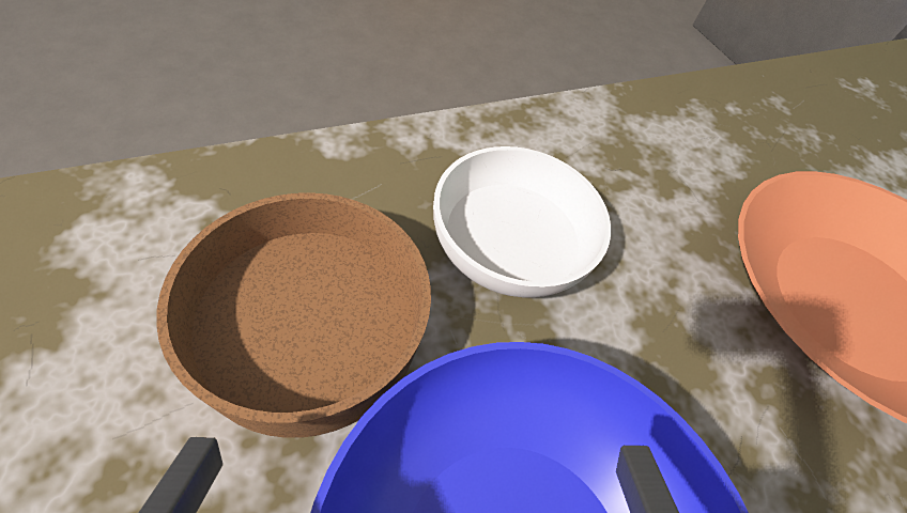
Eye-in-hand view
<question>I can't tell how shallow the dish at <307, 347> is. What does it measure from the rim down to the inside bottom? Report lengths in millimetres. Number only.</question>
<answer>23</answer>
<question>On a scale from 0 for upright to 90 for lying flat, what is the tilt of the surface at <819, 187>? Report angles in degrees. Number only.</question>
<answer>54</answer>
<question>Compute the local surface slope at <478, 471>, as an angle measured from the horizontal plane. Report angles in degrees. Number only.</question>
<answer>0</answer>
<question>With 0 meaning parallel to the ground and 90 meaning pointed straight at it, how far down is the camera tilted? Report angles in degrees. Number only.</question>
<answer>55</answer>
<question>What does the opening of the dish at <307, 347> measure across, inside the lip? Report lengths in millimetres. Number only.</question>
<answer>98</answer>
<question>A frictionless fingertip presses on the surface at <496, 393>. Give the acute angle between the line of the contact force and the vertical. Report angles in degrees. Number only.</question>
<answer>47</answer>
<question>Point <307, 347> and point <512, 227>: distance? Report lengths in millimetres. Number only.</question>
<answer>122</answer>
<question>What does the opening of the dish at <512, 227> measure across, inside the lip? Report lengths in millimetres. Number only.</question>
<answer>85</answer>
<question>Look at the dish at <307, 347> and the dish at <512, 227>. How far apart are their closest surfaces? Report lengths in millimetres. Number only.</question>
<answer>16</answer>
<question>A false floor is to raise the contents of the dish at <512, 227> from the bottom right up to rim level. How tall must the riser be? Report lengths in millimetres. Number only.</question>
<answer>21</answer>
